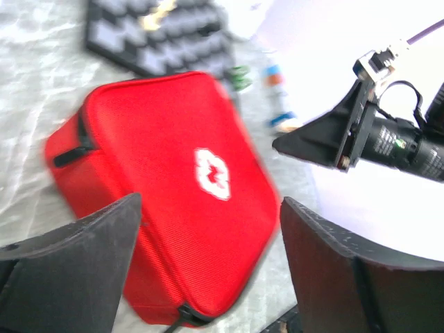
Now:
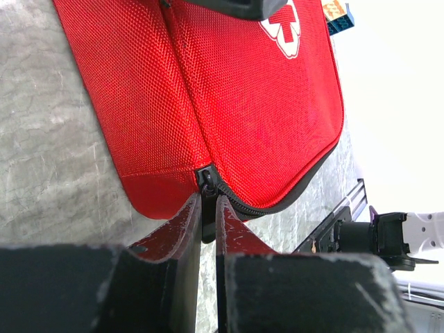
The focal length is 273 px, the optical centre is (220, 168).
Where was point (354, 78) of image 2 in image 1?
[325, 177]
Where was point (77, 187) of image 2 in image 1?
hidden
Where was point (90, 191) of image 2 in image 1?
hidden
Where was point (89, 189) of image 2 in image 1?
hidden
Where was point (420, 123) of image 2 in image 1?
[383, 215]
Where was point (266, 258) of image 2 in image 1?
on the gripper
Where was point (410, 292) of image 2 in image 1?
out of view
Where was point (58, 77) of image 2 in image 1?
hidden
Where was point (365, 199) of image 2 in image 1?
hidden
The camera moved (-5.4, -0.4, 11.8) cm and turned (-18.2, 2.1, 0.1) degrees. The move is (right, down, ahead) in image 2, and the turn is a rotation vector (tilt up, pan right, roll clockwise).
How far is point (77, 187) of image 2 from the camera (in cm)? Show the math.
Match in image 1: hidden, so can't triangulate
Estimated depth: about 17.3 cm
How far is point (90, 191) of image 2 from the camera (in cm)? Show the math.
Match in image 1: hidden, so can't triangulate
Estimated depth: about 18.0 cm
